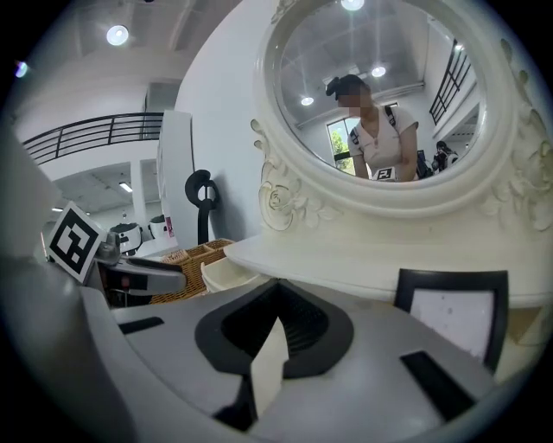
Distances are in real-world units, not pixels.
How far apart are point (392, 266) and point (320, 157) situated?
0.23 metres

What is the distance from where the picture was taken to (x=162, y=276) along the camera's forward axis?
4.97 inches

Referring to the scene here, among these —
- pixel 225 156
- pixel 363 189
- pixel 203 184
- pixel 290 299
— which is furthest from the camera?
pixel 203 184

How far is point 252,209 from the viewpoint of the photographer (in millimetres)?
476

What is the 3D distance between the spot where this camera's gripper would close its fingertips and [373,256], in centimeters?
16.2

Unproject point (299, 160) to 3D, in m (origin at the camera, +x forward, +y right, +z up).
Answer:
(0.242, 0.042, 0.113)

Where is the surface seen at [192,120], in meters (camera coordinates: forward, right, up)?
(0.937, -0.812, 0.923)

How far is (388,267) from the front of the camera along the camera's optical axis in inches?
4.96

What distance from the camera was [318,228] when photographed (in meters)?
0.26

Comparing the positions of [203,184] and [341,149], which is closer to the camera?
[341,149]

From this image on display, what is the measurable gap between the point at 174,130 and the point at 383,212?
1.50m

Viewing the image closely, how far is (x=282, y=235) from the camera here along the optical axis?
1.085 ft

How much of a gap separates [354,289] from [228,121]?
0.68 meters

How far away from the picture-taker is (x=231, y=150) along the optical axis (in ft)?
1.67

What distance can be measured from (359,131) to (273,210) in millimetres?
259

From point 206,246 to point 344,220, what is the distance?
39.8 cm

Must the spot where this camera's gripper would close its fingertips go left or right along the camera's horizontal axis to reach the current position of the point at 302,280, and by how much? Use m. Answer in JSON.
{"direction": "right", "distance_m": 0.038}

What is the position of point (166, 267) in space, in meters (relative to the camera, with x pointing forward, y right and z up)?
(0.148, -0.161, -0.072)

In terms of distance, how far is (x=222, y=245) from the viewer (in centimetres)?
42.3

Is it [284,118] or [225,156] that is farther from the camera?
[225,156]

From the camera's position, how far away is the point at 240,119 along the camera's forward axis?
0.41m

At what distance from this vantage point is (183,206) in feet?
3.08

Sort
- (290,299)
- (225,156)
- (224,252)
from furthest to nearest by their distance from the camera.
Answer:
1. (225,156)
2. (224,252)
3. (290,299)

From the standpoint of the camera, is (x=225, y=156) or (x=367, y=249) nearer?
(x=367, y=249)

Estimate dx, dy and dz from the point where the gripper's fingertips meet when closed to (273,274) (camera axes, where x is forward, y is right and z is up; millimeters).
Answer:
(76, 0, -30)

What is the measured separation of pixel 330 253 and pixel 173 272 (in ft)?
0.80

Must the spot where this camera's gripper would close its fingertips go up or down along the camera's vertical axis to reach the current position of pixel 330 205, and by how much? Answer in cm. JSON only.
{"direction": "up", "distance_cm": 7.6}
